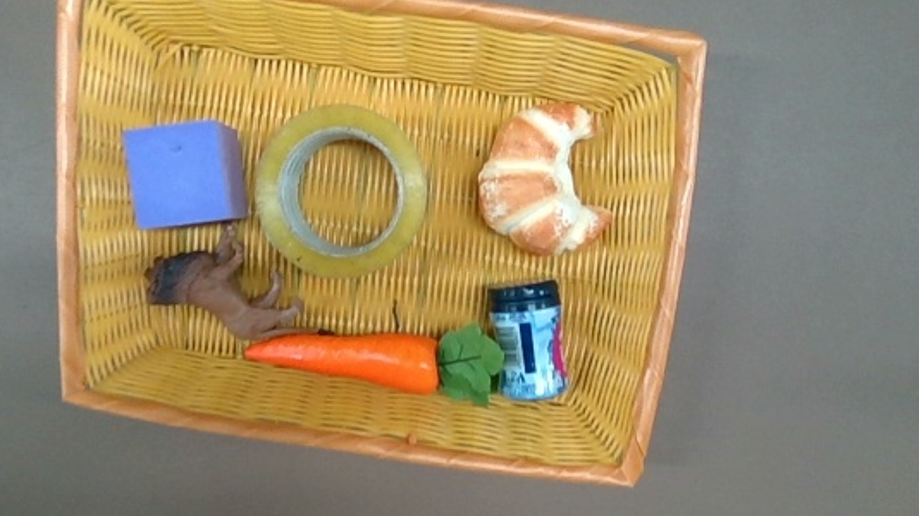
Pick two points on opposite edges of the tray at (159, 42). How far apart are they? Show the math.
Physical size ~ 39.6 cm
Edge pixels: (58, 184), (683, 261)
Size in the image = sqrt((683 - 58)**2 + (261 - 184)**2) = 630 px
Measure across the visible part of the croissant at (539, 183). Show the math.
Physical size ~ 9.4 cm
Edge pixels: (525, 110), (554, 254)
Size in the image = sqrt((554 - 525)**2 + (254 - 110)**2) = 147 px
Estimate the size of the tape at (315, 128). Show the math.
Physical size ~ 11.0 cm
Edge pixels: (280, 129), (401, 251)
Size in the image = sqrt((401 - 280)**2 + (251 - 129)**2) = 172 px
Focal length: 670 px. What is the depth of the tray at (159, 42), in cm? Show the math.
Distance from the camera = focal length * physical size / size in the image = 670 * 39.6 / 630 = 42.1 cm
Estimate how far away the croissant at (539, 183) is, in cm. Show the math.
Distance from the camera = focal length * physical size / size in the image = 670 * 9.4 / 147 = 42.8 cm
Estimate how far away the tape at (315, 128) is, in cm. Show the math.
Distance from the camera = focal length * physical size / size in the image = 670 * 11.0 / 172 = 42.8 cm
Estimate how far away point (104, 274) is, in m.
0.456
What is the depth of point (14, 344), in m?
0.513
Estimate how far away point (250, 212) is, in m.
0.484
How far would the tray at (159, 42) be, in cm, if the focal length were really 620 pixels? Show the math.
Distance from the camera = focal length * physical size / size in the image = 620 * 39.6 / 630 = 39.0 cm
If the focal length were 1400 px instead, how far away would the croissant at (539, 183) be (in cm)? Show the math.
Distance from the camera = focal length * physical size / size in the image = 1400 * 9.4 / 147 = 89.5 cm
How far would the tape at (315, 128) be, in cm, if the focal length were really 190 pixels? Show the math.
Distance from the camera = focal length * physical size / size in the image = 190 * 11.0 / 172 = 12.2 cm
